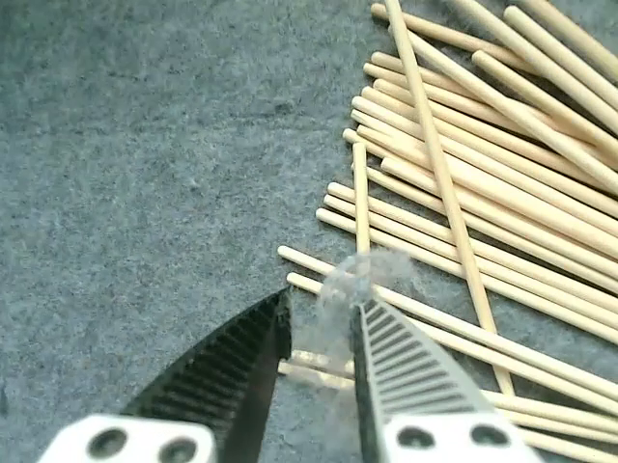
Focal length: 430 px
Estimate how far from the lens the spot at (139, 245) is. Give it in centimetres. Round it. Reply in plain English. Relative to the camera, the spot at (139, 245) sits at a depth of 23 centimetres.
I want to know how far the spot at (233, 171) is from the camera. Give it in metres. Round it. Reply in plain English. In camera coordinates, the spot at (233, 171) has a depth of 0.22 metres.
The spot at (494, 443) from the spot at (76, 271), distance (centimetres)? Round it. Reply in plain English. The distance of the spot at (494, 443) from the spot at (76, 271) is about 23 centimetres.
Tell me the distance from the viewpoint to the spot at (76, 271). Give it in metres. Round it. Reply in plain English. The spot at (76, 271) appears at a camera distance of 0.24 metres.
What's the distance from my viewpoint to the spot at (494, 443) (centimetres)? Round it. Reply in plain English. The spot at (494, 443) lies at roughly 7 centimetres from the camera.
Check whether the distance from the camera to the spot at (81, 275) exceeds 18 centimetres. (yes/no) Yes.
